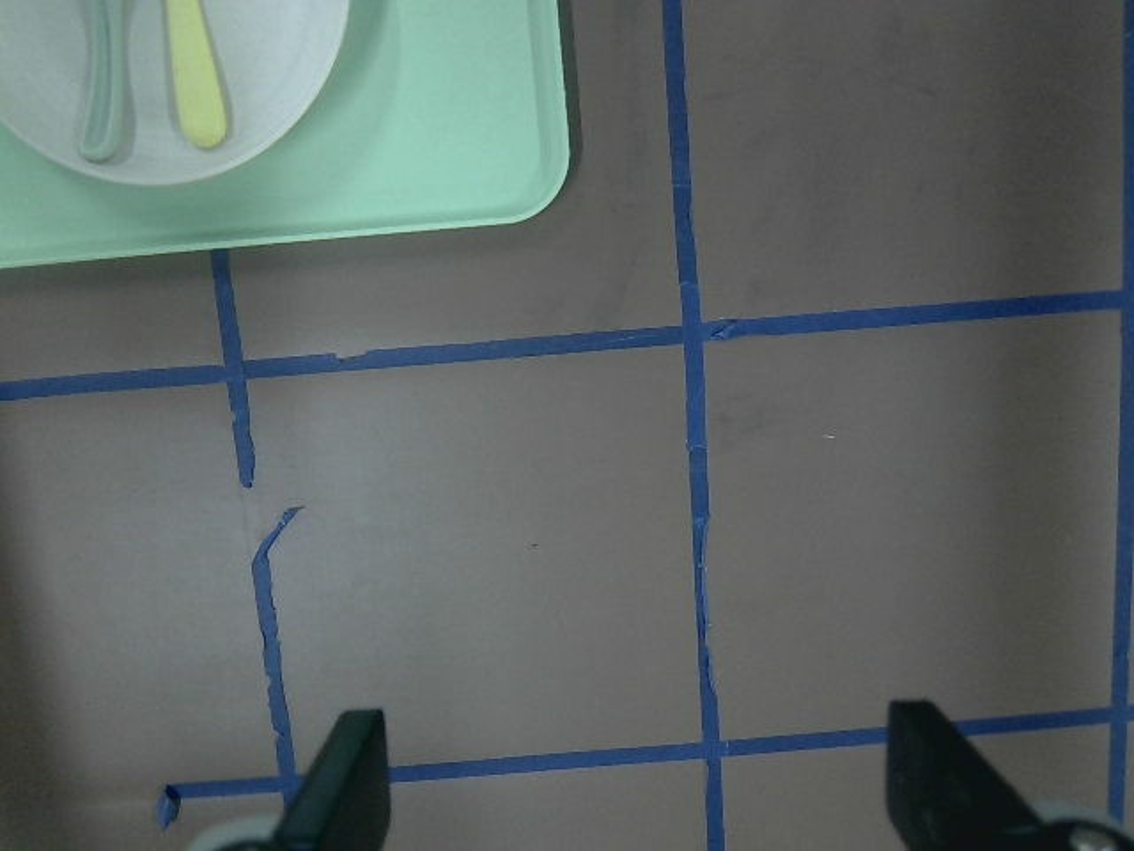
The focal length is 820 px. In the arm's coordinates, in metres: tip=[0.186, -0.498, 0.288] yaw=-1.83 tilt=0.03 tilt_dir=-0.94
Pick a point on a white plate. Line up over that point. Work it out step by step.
White plate: pixel (277, 45)
Spot straight below the gripper: (587, 491)
Gap right in the picture ≈ -0.150 m
Gap up in the picture ≈ 0.230 m
Picture right, in the arm's axes = (cos(yaw), sin(yaw)) = (cos(-1.83), sin(-1.83)) = (-0.256, -0.967)
Picture up, in the arm's axes = (-sin(yaw), cos(yaw)) = (0.967, -0.256)
Move = gap right × picture right + gap up × picture up = -0.150 × (-0.256, -0.967) + 0.230 × (0.967, -0.256) = (0.261, 0.086) m
Goal = tip + move = (0.186, -0.498) + (0.261, 0.086) = (0.447, -0.412) m
Distance to move = √(0.261² + 0.086²) = 0.275 m
Lined up before moving (within 0.02 m)? 0.275 ≥ 0.02, so no
